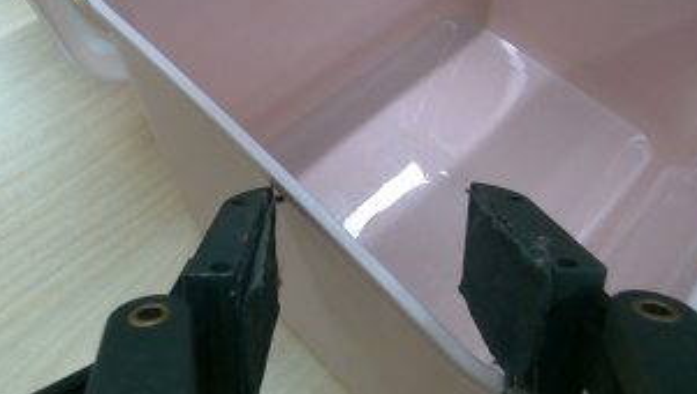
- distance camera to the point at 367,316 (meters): 0.10
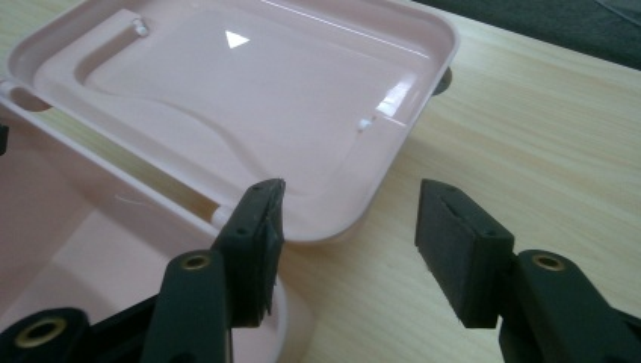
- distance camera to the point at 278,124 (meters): 0.19
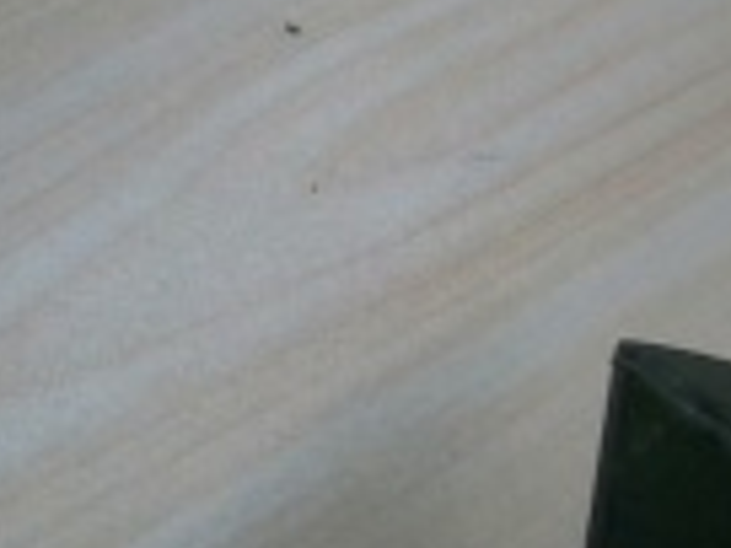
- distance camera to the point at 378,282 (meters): 0.13
